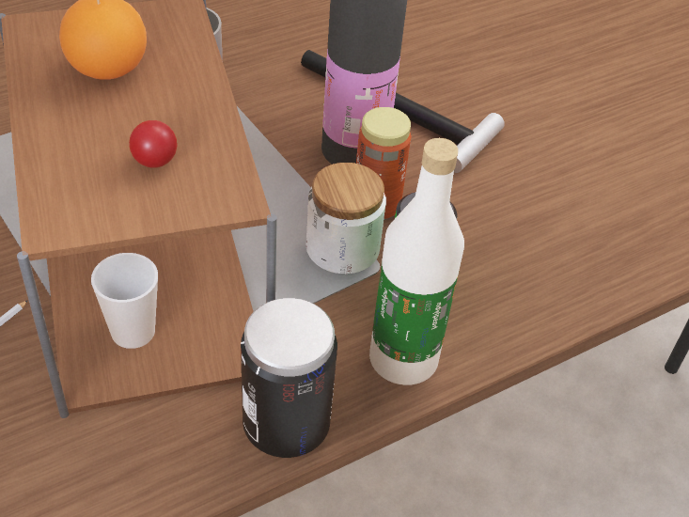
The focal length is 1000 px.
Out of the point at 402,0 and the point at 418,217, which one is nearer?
the point at 418,217

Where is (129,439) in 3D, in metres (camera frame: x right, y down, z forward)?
(-0.216, 0.182, 1.001)

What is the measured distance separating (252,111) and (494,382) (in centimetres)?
51.9

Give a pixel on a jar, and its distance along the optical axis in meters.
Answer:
[385, 150], 1.140 meters

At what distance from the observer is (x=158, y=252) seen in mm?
1158

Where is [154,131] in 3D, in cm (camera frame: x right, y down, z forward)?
(-16.8, -11.3, 88.8)

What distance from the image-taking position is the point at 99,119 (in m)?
0.957

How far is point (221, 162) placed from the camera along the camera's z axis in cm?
92.8

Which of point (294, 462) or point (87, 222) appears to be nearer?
point (87, 222)

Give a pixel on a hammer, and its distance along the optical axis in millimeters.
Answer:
(432,119), 1330 millimeters

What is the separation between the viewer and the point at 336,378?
1.067 m

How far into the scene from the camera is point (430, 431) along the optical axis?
195.1 cm

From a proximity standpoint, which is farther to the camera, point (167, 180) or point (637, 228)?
point (637, 228)

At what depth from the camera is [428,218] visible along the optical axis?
0.908m

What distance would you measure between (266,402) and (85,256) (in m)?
0.344

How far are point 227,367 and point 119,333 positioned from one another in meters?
0.117

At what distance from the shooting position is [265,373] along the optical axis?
0.900 meters

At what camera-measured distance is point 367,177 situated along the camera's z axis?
44.27 inches

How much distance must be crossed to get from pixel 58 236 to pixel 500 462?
1262 millimetres

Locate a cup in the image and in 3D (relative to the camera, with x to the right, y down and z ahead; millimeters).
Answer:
(126,284), at (-231, 27, 1060)
